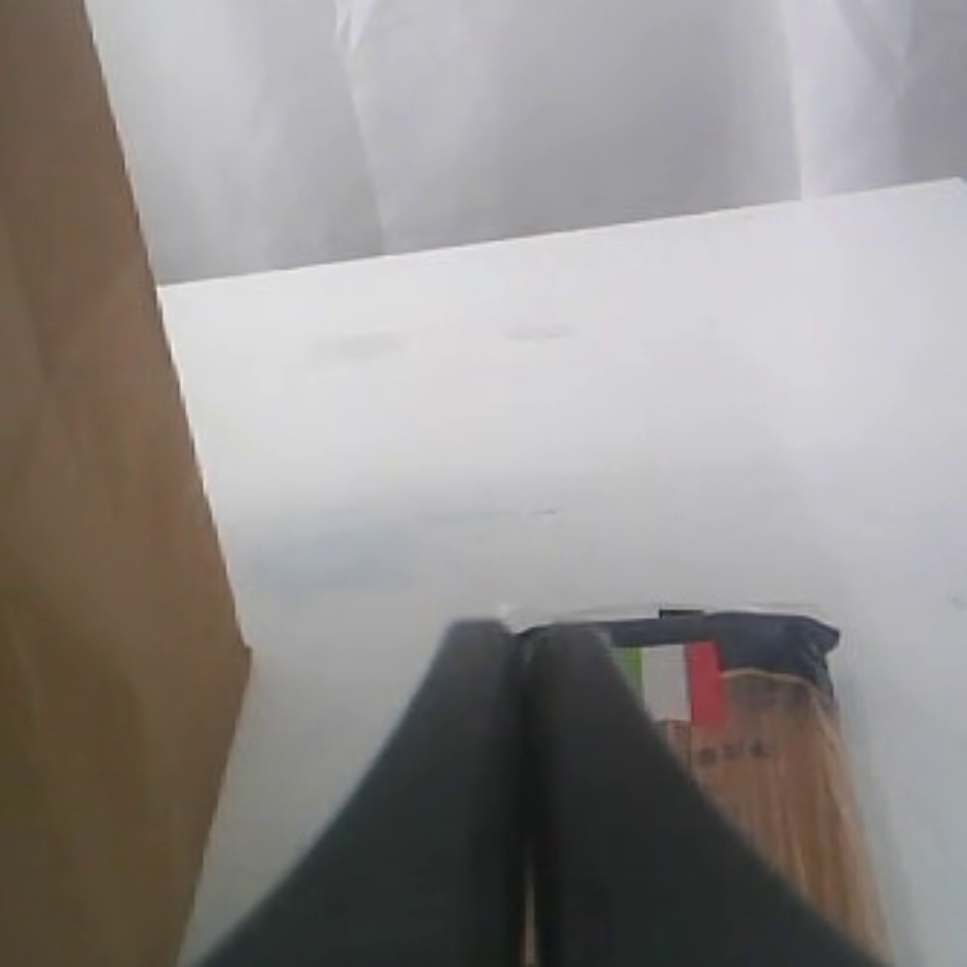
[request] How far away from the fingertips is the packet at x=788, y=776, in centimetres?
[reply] around 24.4 centimeters
